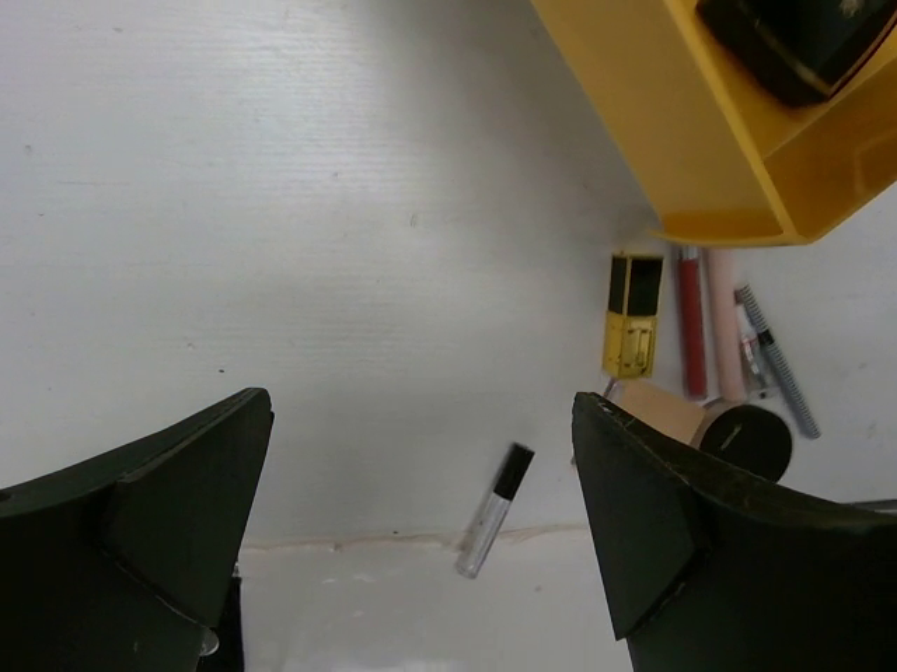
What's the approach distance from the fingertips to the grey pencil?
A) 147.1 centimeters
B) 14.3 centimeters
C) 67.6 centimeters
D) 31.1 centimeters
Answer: B
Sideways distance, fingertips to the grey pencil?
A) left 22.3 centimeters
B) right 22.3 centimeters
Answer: B
